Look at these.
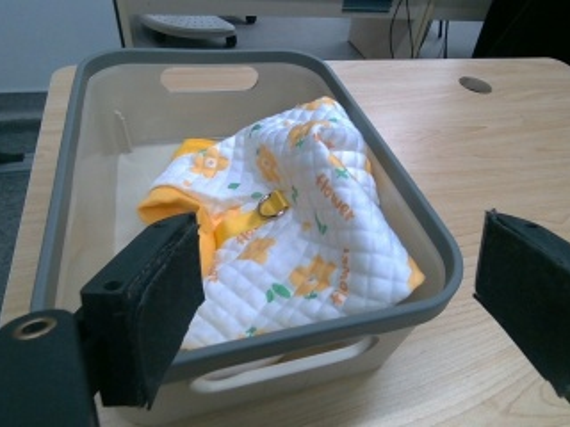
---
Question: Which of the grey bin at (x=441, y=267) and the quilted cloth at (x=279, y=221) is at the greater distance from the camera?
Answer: quilted cloth

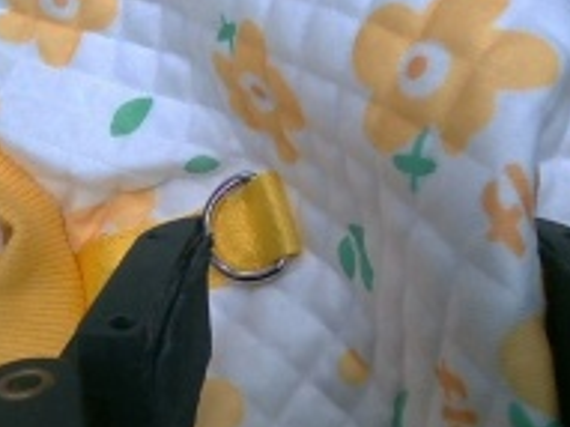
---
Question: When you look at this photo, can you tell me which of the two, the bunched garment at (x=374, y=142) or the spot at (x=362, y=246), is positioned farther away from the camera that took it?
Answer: spot at (x=362, y=246)

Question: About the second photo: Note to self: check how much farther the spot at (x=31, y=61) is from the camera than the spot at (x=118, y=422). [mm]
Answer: 90

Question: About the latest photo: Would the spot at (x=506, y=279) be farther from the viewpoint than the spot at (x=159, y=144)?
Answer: No

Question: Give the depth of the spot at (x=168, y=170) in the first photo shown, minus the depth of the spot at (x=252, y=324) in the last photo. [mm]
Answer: 154

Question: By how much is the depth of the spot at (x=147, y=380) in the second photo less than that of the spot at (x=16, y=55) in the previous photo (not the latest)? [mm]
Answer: 1204

